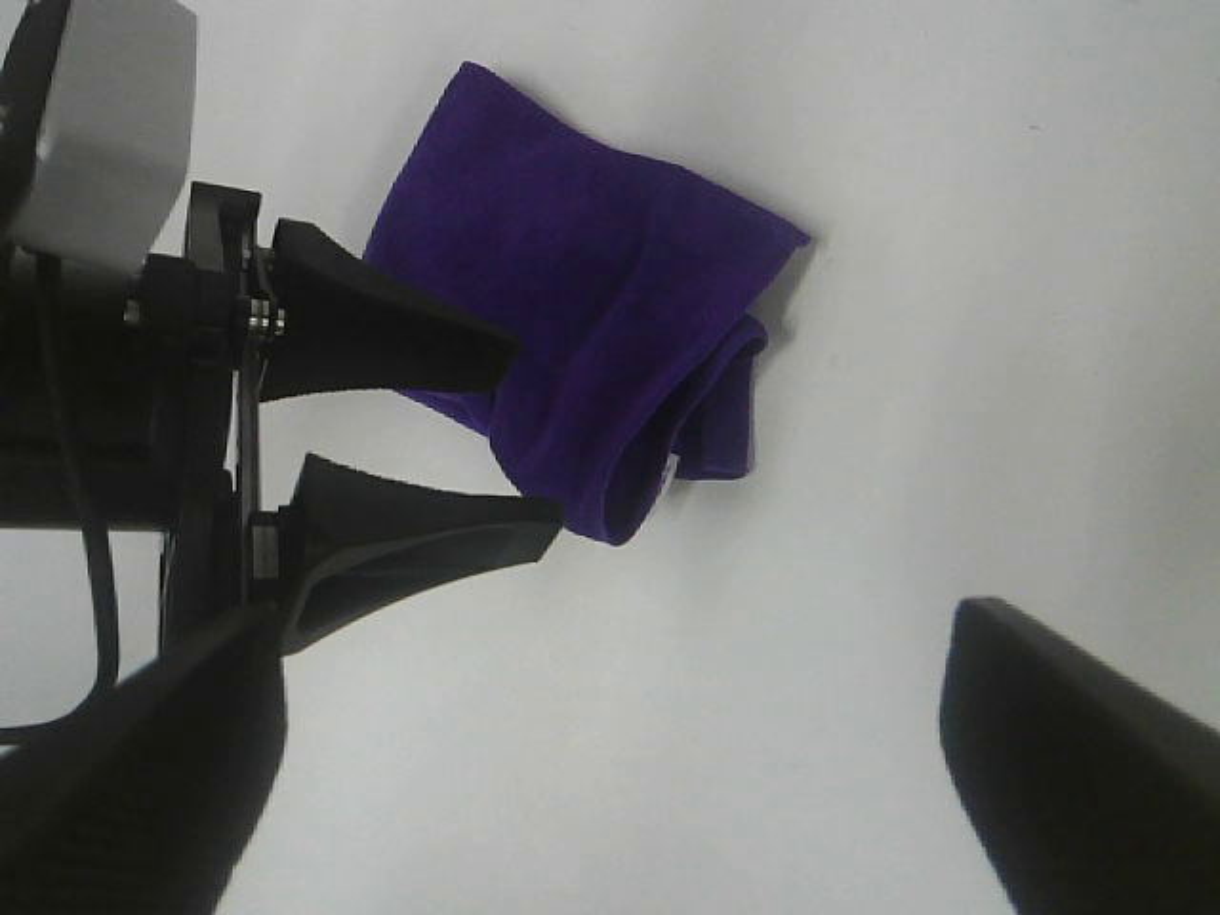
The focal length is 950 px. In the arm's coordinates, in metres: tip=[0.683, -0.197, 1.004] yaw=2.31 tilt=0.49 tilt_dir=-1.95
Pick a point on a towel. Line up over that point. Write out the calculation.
Towel: pixel (593, 325)
Spot straight below the gripper: (745, 550)
Error right in the picture ≈ -0.059 m
Error up in the picture ≈ 0.091 m
Picture right, in the arm's axes = (cos(yaw), sin(yaw)) = (cos(2.31), sin(2.31)) = (-0.674, 0.739)
Picture up, in the arm's axes = (-sin(yaw), cos(yaw)) = (-0.739, -0.674)
Move = error right × picture right + error up × picture up = -0.059 × (-0.674, 0.739) + 0.091 × (-0.739, -0.674) = (-0.027, -0.105) m
Goal = tip + move = (0.683, -0.197) + (-0.027, -0.105) = (0.656, -0.302) m
Distance to move = √((-0.027)² + (-0.105)²) = 0.108 m
Lined up already (within 0.02 m)? 0.108 ≥ 0.02, so no
